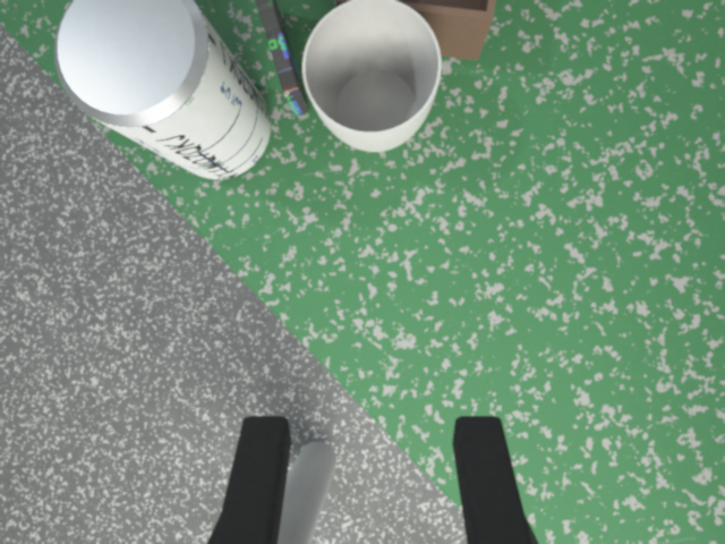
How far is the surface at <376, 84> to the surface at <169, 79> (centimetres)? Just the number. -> 15.0
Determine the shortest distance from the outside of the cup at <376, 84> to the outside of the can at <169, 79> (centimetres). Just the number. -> 3.2
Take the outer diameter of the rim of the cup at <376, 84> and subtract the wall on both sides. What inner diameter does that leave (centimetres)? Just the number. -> 6.6
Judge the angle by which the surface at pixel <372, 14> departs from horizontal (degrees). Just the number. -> 88
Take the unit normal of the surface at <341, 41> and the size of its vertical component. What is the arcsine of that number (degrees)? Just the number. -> 5
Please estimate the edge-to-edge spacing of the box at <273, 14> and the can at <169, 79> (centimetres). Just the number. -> 1.5
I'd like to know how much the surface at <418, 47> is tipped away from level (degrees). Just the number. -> 86
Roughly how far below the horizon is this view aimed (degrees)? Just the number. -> 86
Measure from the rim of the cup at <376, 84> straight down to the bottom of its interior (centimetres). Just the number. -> 6.7
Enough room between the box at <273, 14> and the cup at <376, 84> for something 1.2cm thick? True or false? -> false
